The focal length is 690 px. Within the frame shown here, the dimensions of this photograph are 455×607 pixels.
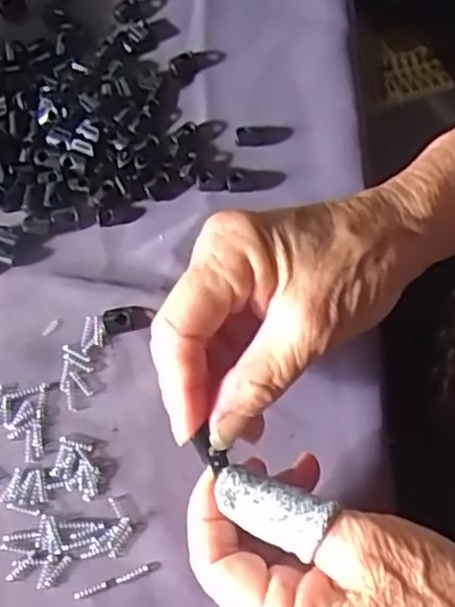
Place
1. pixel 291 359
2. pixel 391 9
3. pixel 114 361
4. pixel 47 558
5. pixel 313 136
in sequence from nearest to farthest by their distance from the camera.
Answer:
pixel 291 359 < pixel 47 558 < pixel 114 361 < pixel 313 136 < pixel 391 9

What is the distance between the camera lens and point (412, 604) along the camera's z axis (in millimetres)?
228

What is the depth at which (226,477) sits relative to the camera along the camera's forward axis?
0.258 meters

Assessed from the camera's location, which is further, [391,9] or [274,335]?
[391,9]

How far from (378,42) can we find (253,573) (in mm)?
617

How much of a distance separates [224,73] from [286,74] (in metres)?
0.035

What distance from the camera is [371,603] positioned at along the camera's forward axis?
229 mm

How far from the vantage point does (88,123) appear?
37.9cm

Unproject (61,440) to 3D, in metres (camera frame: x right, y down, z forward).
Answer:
(-0.080, 0.066, 0.324)

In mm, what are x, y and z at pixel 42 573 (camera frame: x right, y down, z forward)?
(-84, 123, 301)

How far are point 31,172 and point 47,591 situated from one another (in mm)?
215

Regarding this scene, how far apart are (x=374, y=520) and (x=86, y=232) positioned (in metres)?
0.212

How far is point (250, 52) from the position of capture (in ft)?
1.339

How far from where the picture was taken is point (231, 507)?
0.255 meters

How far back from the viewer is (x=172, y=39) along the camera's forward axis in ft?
1.343

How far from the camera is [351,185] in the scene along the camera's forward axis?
395 mm

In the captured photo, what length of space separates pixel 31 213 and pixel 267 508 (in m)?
0.205

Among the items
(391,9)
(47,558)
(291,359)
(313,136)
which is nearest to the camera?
(291,359)

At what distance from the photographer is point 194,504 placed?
0.262 metres

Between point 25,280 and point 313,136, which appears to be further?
point 313,136

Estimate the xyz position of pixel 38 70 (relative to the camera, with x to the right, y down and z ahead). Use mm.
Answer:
(-106, -129, 395)

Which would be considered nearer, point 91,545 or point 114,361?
point 91,545

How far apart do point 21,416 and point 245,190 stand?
6.43 inches
